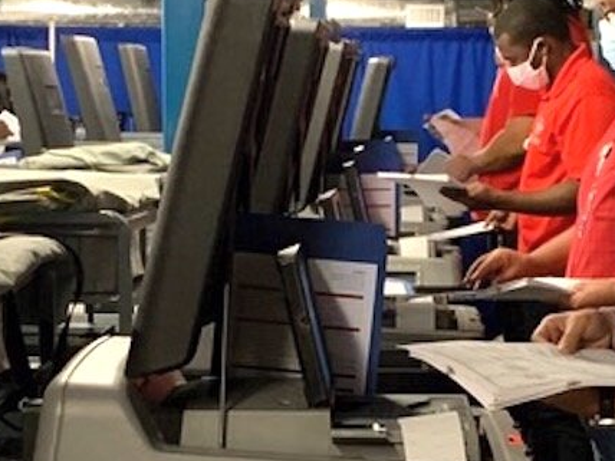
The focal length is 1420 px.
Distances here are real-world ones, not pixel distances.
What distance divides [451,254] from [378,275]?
2.66 meters

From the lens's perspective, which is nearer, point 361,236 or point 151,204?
point 361,236

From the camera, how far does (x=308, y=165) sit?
2.55m

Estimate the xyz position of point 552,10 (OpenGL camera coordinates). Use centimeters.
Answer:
(73, 66, -423)

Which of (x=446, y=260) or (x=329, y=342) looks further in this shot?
(x=446, y=260)

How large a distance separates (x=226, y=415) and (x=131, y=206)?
1.31m

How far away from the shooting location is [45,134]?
4161 mm

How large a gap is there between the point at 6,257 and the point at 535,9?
2.65 meters

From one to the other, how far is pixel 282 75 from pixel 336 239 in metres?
0.38

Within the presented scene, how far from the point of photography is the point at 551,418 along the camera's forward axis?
177 inches

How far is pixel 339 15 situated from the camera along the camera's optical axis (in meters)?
16.2

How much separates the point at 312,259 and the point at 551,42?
265cm

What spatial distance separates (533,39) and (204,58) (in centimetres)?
288

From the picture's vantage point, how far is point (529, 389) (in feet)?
5.27

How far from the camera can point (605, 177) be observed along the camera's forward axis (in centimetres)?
284

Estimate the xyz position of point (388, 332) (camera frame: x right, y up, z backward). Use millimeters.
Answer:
(147, -185, -2576)

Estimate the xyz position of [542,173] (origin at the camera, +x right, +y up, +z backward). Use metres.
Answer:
(0.67, 0.16, -4.02)

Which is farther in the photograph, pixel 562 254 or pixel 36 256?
pixel 562 254

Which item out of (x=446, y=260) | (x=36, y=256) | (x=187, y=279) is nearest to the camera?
(x=187, y=279)

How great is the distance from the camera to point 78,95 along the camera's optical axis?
490cm

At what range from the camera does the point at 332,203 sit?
3221 millimetres

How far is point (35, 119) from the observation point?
4140mm

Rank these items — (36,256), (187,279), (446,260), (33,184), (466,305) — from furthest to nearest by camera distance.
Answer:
(446,260) > (466,305) > (33,184) > (36,256) > (187,279)
